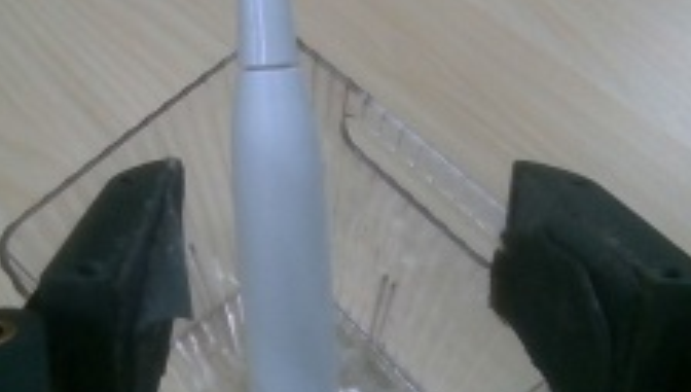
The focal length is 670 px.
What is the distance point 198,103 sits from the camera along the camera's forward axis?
0.17 m

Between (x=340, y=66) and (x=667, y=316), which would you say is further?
(x=340, y=66)

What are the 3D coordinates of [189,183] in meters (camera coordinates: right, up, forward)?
(-0.045, 0.004, 0.190)

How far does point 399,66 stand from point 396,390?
0.501 ft

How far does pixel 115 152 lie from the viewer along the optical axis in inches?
6.30

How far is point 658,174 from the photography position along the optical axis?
0.29 metres

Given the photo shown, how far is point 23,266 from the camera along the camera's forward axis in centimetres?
15.2

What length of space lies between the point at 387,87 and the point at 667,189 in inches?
4.94

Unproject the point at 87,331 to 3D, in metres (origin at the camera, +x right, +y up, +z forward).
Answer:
(-0.026, -0.014, 0.067)

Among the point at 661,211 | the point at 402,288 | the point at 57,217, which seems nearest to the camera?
the point at 57,217

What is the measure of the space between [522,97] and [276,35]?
0.19m

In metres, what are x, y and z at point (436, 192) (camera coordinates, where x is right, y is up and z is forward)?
(0.021, 0.001, 0.164)

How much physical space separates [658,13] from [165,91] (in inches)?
9.69

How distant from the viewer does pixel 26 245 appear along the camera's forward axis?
0.500 ft

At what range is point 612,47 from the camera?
0.33m

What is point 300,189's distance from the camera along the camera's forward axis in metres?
0.16

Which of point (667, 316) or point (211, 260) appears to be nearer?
point (667, 316)

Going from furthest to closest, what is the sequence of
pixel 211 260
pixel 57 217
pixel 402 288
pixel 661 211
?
pixel 661 211, pixel 211 260, pixel 402 288, pixel 57 217

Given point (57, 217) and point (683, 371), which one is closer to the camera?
point (683, 371)

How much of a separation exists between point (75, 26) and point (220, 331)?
18.2 cm

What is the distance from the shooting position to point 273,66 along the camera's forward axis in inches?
6.21

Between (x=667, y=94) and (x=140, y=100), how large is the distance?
9.55 inches

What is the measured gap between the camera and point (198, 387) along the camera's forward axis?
0.24 metres
